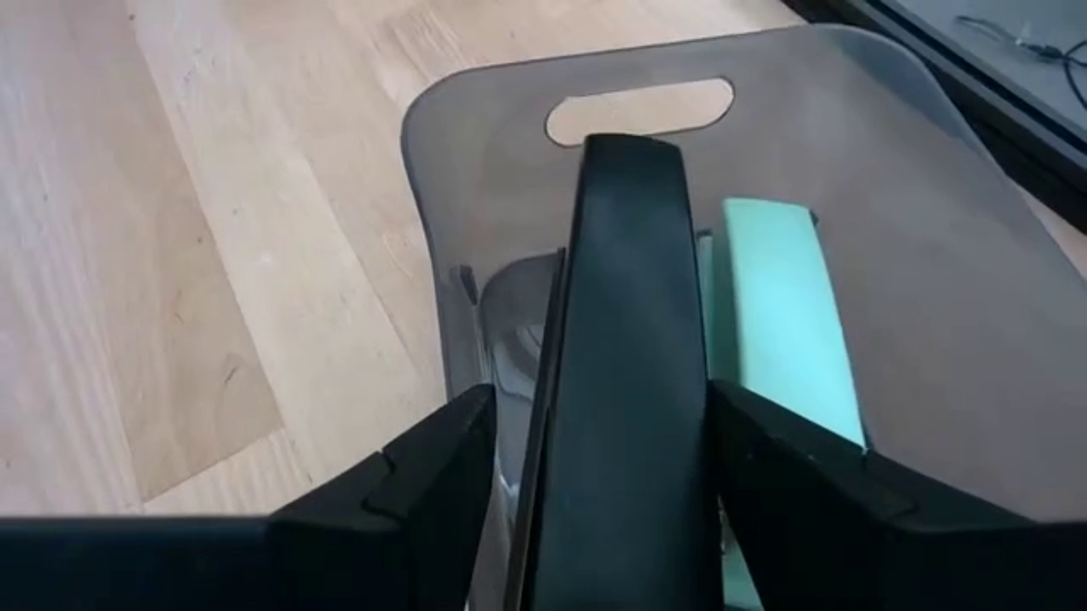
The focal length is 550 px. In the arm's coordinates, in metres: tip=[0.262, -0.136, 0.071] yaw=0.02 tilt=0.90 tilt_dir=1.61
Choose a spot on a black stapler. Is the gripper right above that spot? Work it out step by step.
Black stapler: at (620, 331)
Going straight down, the gripper lands at: (599, 403)
Error right in the image ≈ 0.003 m
Error up in the image ≈ 0.010 m
Image right, in the arm's axes = (cos(yaw), sin(yaw)) = (cos(0.02), sin(0.02)) = (1.000, 0.020)
Image up, in the arm's axes = (-sin(yaw), cos(yaw)) = (-0.020, 1.000)
Move = error right × image right + error up × image up = 0.003 × (1.000, 0.020) + 0.010 × (-0.020, 1.000) = (0.003, 0.010) m
New position = tip + move = (0.262, -0.136) + (0.003, 0.010) = (0.265, -0.126) m
Length of the move = √(0.003² + 0.010²) = 0.010 m
Lined up (within 0.02 m)? 0.010 < 0.02, so yes
